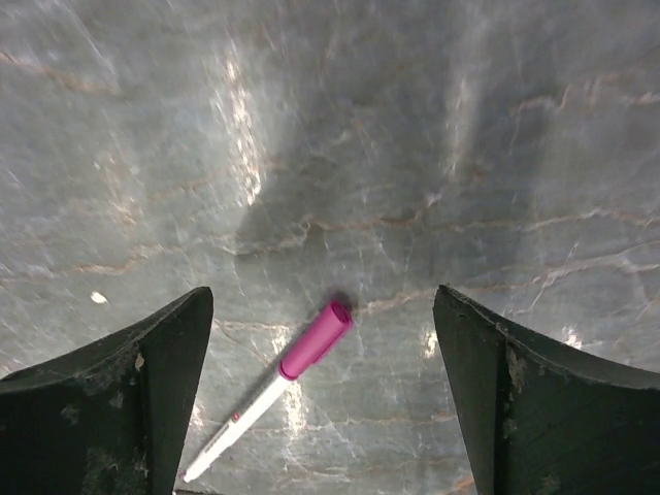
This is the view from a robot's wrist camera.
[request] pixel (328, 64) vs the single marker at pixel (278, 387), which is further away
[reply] The single marker at pixel (278, 387)
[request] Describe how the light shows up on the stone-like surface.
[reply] Light reflects off the dark, glossy surface in several bright streaks and patches.
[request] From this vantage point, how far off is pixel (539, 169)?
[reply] 5.2 inches
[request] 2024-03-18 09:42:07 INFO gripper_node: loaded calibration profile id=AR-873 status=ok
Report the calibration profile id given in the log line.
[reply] AR-873
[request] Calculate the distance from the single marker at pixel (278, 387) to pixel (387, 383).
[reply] 2.0 inches
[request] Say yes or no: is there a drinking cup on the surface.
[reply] No, there isn't one.
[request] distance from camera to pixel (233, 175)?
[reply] 5.9 inches
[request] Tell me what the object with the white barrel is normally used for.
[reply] It is normally used for writing or drawing.
